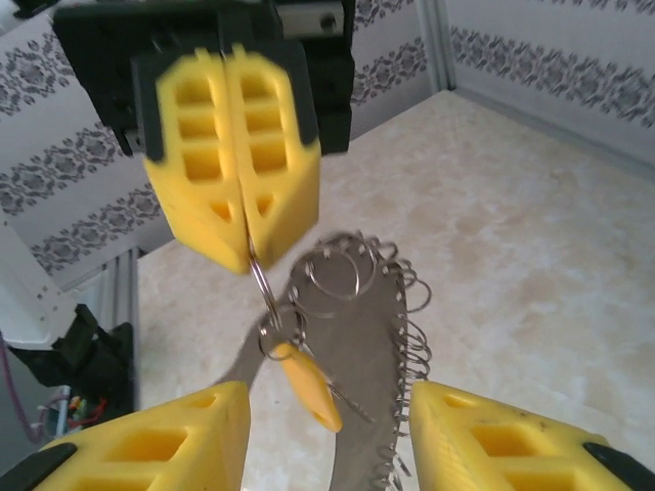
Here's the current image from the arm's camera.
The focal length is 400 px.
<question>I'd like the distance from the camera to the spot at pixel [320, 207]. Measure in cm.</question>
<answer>It's roughly 69.1 cm from the lens.</answer>
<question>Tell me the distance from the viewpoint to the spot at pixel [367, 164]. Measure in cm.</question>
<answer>73.4 cm, roughly.</answer>
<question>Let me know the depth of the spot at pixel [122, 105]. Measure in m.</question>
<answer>About 0.151 m.</answer>
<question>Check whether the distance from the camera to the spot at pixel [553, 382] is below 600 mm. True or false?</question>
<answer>true</answer>
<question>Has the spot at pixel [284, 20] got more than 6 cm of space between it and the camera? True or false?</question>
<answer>true</answer>
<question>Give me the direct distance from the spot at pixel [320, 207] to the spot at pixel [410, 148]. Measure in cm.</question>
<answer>Roughly 19.5 cm.</answer>
